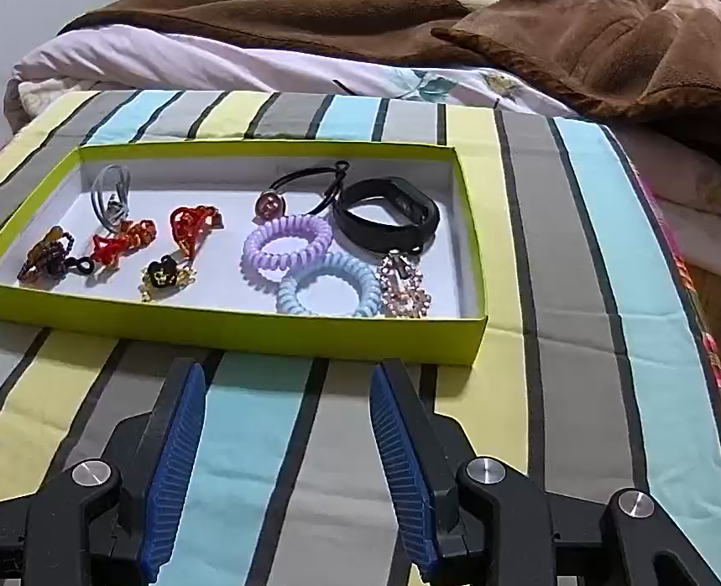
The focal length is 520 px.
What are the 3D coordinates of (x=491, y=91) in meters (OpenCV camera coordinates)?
(0.159, -0.230, 0.560)

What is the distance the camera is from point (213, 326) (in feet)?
0.76

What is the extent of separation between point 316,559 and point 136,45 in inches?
27.68

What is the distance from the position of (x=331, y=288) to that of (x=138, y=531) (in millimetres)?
213

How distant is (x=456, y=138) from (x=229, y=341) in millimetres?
256

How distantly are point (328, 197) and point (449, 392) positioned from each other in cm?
14.3

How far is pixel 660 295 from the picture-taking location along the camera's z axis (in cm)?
26.8

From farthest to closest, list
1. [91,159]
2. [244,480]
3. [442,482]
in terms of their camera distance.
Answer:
[91,159]
[244,480]
[442,482]

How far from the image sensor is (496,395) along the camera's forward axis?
23.3cm

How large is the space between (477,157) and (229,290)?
21.6 centimetres

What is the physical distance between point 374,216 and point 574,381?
0.521 feet

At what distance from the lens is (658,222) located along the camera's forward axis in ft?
1.02

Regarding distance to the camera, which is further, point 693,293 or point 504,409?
point 693,293

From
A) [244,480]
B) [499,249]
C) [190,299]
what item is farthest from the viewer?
[499,249]

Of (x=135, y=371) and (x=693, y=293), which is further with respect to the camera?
(x=693, y=293)

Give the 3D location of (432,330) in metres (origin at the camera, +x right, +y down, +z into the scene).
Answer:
(0.032, 0.017, 0.226)

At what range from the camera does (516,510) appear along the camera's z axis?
73 millimetres

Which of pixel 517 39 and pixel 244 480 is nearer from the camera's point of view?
pixel 244 480

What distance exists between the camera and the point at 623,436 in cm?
21.2

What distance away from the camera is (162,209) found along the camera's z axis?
0.33m

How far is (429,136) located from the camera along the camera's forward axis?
395mm

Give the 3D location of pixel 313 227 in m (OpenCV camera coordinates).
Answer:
(-0.027, -0.038, 0.300)

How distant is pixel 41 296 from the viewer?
8.98 inches
